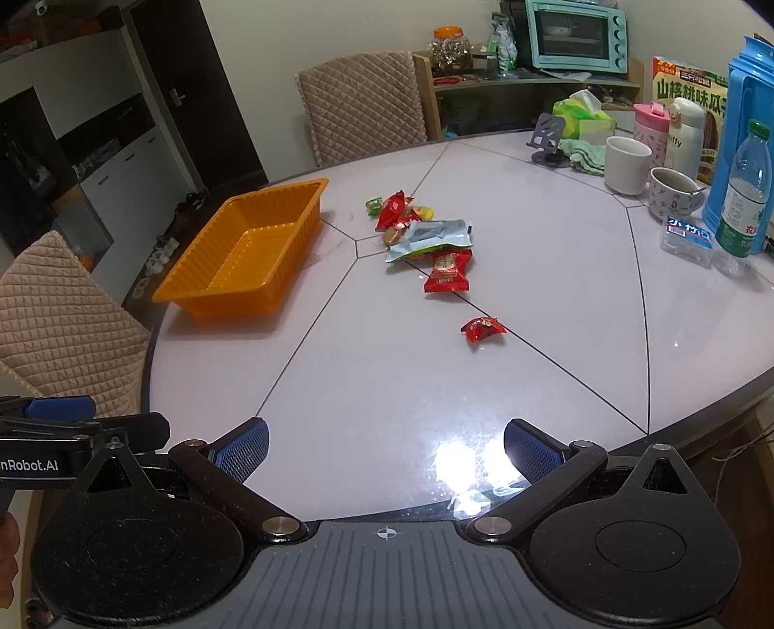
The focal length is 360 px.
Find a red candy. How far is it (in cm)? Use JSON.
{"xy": [479, 328], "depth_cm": 35.7}
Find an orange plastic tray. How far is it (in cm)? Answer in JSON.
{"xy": [240, 265], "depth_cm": 55.9}
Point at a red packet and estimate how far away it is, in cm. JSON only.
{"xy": [447, 278], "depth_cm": 40.3}
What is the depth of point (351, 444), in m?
0.32
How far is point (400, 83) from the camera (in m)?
1.08
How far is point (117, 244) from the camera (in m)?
1.87
